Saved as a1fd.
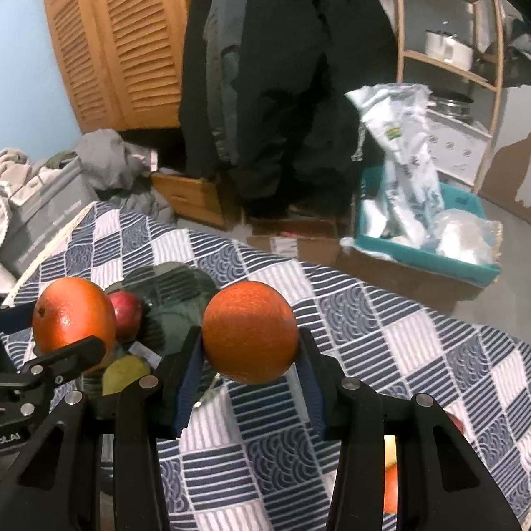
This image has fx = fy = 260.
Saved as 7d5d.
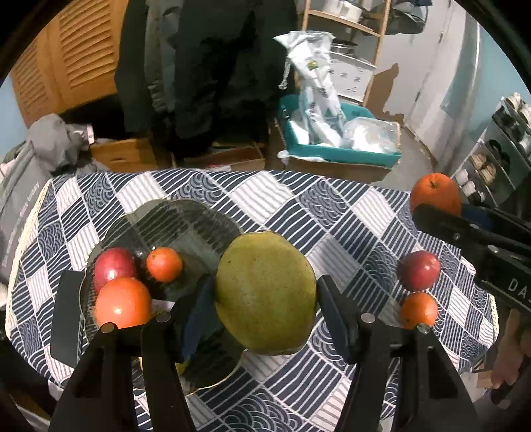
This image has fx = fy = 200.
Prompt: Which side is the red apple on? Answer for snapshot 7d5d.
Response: right

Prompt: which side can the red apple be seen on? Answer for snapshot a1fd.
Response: left

